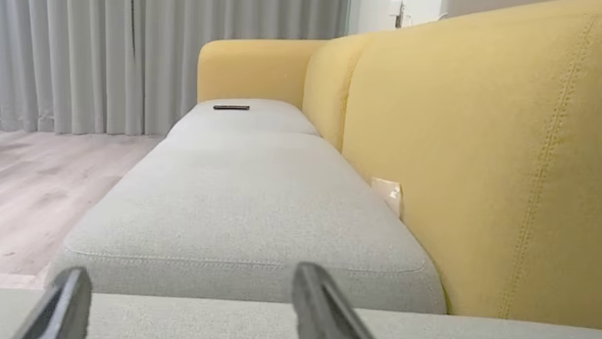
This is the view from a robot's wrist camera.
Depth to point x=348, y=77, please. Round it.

roughly 1.7 m

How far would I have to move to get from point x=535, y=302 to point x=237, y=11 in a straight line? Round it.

roughly 3.4 m

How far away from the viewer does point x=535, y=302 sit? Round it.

roughly 0.6 m

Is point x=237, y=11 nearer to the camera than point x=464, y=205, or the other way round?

point x=464, y=205

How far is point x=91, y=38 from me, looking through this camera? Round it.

roughly 3.6 m

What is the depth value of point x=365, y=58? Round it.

roughly 1.6 m

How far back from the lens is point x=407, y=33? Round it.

roughly 1.3 m

